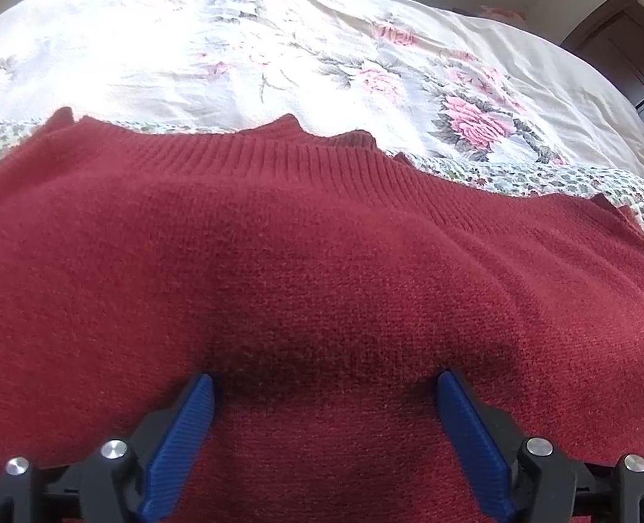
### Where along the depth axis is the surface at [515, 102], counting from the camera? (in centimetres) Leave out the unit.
64.2

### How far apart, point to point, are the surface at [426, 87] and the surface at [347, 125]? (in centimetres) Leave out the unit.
22.4

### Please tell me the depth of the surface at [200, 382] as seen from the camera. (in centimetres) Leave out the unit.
10.0

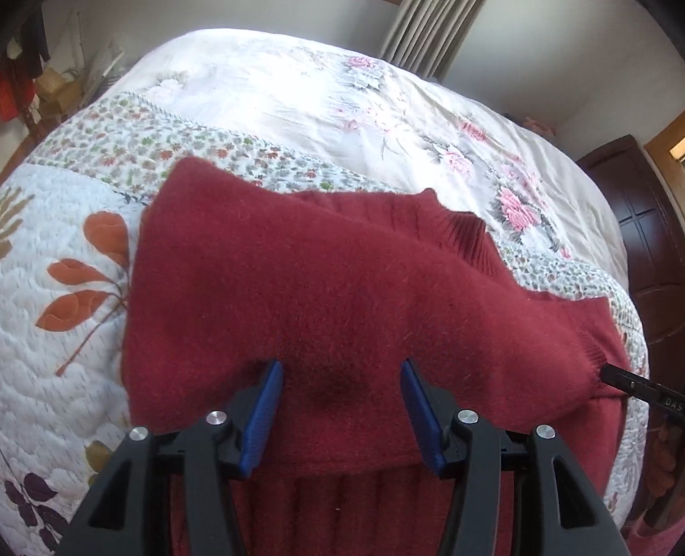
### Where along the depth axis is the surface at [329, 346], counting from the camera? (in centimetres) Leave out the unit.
13.1

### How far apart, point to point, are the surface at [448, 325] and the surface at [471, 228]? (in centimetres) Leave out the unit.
16.0

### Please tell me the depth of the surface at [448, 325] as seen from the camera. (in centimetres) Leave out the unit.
15.3

